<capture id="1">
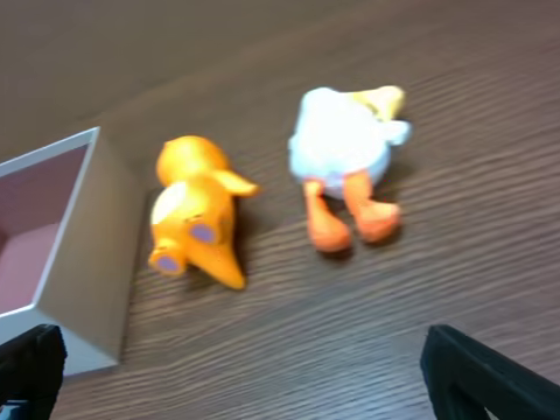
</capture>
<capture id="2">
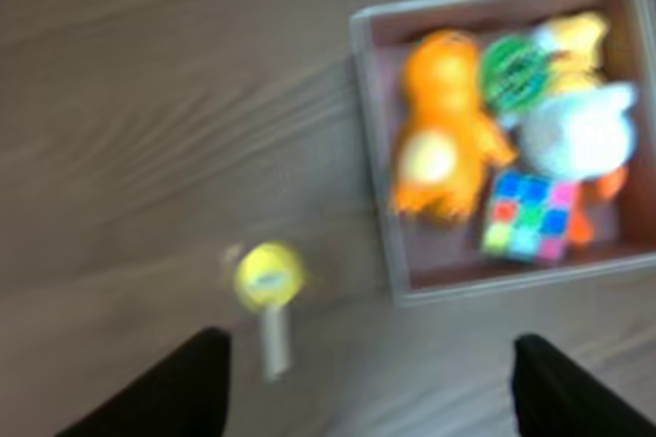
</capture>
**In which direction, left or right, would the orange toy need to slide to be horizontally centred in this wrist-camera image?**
left

